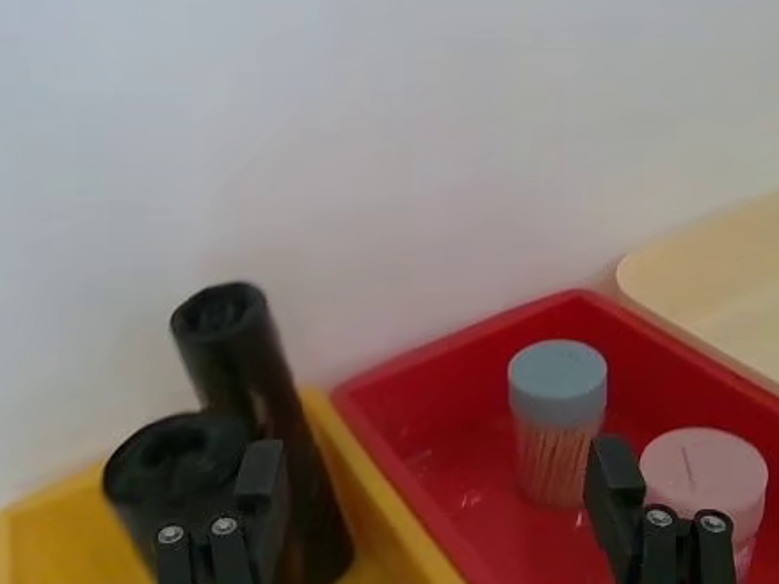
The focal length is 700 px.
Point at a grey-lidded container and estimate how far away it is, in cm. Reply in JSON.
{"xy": [555, 378], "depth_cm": 35.7}
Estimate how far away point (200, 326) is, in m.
0.289
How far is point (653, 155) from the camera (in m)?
0.449
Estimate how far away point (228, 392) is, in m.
0.286
